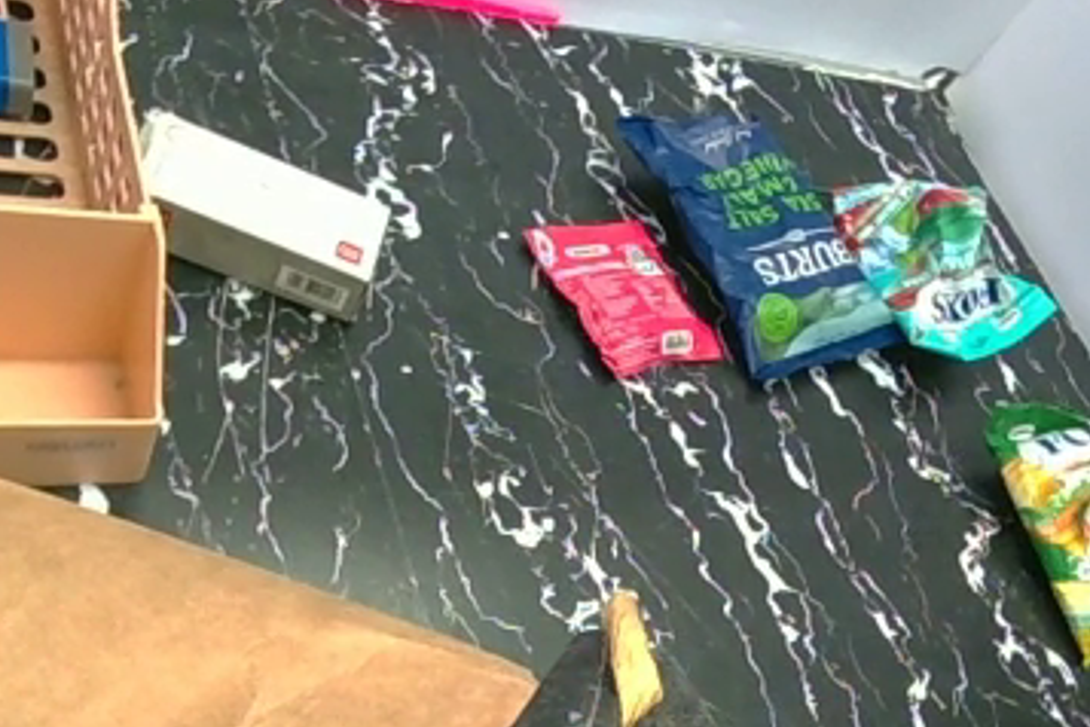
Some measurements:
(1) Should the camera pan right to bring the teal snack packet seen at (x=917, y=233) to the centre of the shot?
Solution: yes
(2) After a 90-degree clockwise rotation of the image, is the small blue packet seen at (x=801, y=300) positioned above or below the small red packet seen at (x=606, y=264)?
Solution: below
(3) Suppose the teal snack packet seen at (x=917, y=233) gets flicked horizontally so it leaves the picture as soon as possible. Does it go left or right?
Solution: right
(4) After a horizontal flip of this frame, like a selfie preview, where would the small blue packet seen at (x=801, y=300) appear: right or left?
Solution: left
